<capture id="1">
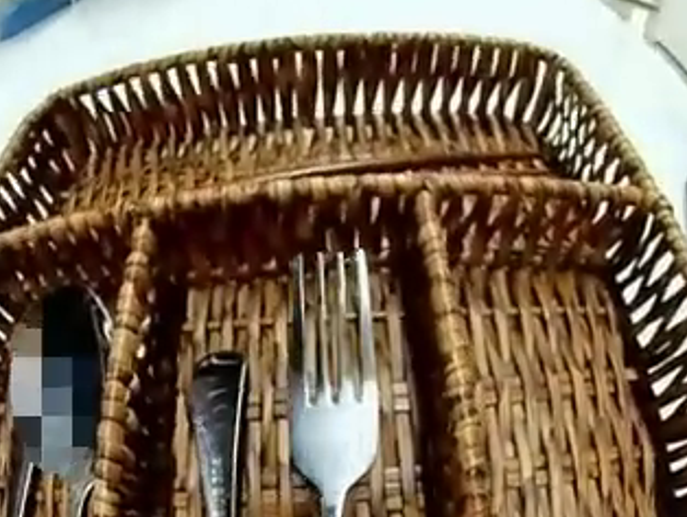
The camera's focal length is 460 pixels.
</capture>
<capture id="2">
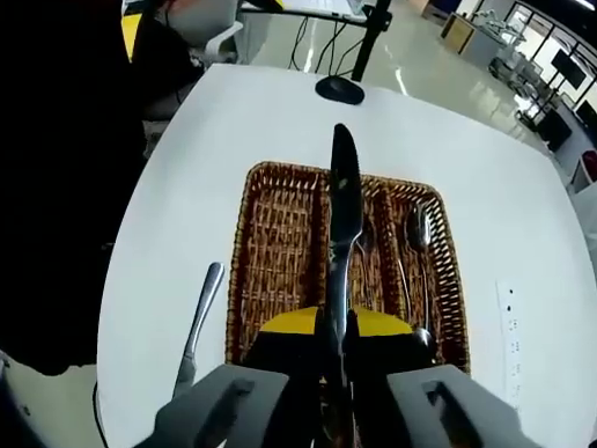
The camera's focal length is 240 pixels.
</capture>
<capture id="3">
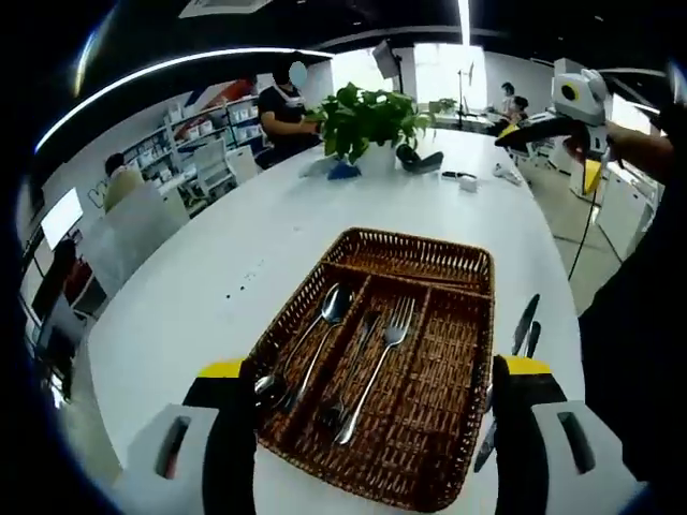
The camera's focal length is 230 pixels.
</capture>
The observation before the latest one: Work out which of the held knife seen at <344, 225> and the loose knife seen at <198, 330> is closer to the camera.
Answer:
The held knife.
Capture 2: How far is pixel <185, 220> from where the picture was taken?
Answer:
11.4 inches.
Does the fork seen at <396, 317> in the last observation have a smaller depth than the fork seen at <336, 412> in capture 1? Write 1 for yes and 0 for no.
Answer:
0
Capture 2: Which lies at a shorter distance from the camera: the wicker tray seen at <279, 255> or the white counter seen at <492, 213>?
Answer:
The wicker tray.
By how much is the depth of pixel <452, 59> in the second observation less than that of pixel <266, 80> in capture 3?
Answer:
37.0 inches.
